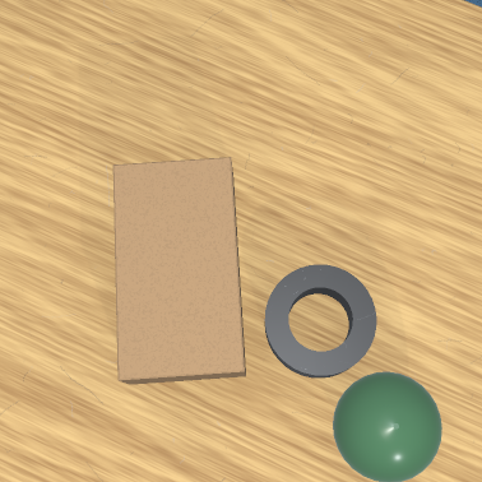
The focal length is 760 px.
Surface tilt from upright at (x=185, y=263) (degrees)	90°
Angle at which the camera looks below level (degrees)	76°
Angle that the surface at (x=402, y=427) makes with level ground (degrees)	7°
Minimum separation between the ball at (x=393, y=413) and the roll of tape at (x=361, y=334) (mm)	7 mm
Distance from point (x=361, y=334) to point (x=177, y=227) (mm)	105 mm
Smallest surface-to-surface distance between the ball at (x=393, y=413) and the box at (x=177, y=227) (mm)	46 mm
